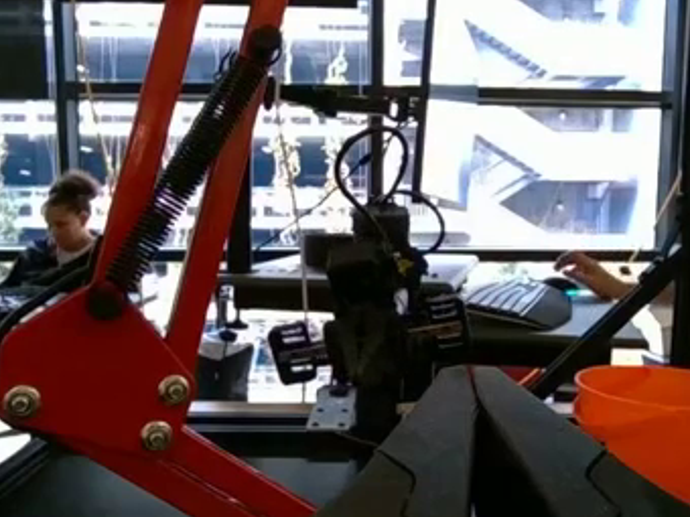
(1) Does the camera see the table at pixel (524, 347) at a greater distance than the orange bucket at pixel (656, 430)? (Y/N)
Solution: Y
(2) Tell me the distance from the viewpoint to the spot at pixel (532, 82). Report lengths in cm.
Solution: 329.7 centimetres
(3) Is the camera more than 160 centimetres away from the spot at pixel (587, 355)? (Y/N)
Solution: N
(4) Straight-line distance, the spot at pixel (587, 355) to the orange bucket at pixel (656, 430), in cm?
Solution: 22.9 centimetres
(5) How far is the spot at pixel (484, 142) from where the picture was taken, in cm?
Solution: 332.0 centimetres
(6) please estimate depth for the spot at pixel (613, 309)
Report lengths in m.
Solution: 0.741 metres
